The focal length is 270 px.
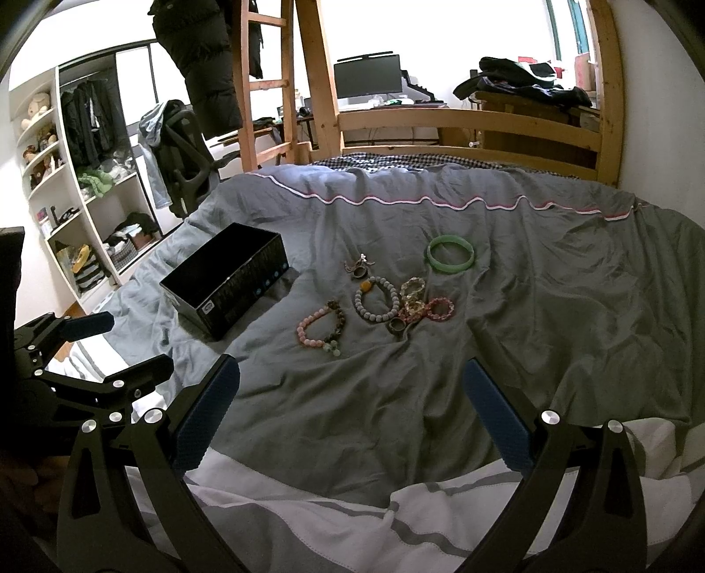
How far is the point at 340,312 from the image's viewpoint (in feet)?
1.107

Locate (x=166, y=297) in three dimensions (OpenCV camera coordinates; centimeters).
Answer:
(-31.3, 2.1, 38.0)

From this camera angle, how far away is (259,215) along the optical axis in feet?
1.658

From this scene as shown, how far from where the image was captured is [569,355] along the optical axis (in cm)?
20.5

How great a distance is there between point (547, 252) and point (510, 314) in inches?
4.78

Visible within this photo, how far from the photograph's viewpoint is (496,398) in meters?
0.077

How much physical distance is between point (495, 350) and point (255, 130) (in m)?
2.149

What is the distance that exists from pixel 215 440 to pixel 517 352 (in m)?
0.325

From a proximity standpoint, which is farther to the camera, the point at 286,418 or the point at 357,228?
the point at 357,228

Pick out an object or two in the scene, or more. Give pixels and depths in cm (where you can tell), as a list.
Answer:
- grey bead bracelet (377,300)
- green bangle (450,254)
- open black box (227,287): 32.8 cm

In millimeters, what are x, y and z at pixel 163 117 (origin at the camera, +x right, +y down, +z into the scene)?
(-1029, -909, 997)

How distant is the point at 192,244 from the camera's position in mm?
439

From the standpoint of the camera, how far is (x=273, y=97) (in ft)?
6.443

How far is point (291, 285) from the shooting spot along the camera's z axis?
401mm

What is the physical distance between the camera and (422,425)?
20.8cm

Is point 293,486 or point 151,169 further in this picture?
point 151,169

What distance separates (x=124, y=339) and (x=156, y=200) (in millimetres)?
1324

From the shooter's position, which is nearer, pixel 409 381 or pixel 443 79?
pixel 409 381
